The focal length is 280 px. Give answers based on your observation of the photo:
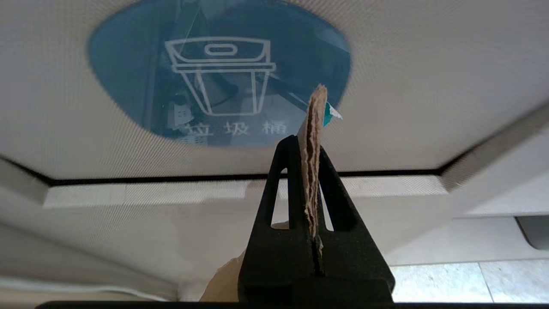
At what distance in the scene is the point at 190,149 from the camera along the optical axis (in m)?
0.177

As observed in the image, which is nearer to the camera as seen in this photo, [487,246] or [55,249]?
[55,249]

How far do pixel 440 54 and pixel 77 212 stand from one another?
261 millimetres

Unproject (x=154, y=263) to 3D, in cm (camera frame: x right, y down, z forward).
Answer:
(-18.4, 16.3, 42.5)

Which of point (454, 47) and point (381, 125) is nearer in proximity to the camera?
point (454, 47)

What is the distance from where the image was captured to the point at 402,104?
6.00 inches

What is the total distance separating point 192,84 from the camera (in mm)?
125

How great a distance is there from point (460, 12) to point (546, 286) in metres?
0.991

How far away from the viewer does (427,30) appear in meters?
0.109

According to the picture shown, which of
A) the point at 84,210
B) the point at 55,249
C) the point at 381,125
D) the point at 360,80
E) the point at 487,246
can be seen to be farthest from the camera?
the point at 487,246

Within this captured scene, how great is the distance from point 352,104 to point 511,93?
0.282ft

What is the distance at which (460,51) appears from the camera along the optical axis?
0.121 meters

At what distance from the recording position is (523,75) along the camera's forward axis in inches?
5.36

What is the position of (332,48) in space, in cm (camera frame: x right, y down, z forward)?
(2.4, -4.5, 11.4)

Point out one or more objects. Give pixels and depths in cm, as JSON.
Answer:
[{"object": "round blue bin sticker", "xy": [137, 73], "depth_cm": 11.6}]

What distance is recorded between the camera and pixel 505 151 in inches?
7.38

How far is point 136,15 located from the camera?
9.3 centimetres

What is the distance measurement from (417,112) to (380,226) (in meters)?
0.186
